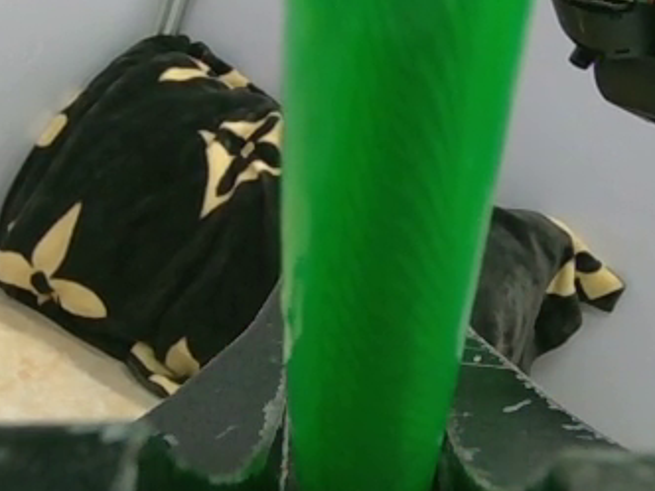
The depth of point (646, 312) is 34.4 inches.
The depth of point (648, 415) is 34.8 inches.
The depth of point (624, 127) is 33.9 inches.
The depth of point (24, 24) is 36.2 inches.
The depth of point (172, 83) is 37.4 inches.
